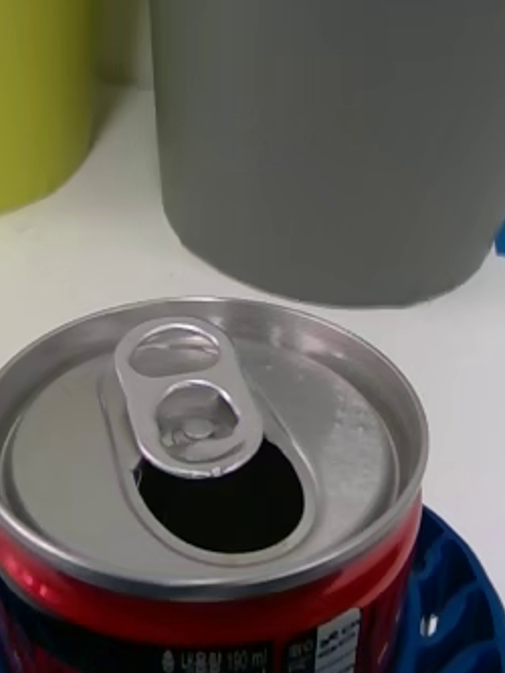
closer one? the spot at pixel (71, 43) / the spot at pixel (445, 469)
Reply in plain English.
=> Between the spot at pixel (71, 43) and the spot at pixel (445, 469), the lens is nearest to the spot at pixel (445, 469).
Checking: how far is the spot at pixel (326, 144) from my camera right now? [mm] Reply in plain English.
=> The distance between the lens and the spot at pixel (326, 144) is 271mm.
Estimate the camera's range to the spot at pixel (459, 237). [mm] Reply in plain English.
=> The depth of the spot at pixel (459, 237) is 316mm.
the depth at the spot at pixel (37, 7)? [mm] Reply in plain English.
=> From where the picture was taken, the spot at pixel (37, 7) is about 293mm away.
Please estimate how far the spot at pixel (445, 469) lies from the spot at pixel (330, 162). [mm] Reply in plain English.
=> The straight-line distance between the spot at pixel (445, 469) and the spot at pixel (330, 162) is 109mm.
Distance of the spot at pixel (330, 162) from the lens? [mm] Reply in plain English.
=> The distance between the lens and the spot at pixel (330, 162) is 276mm.
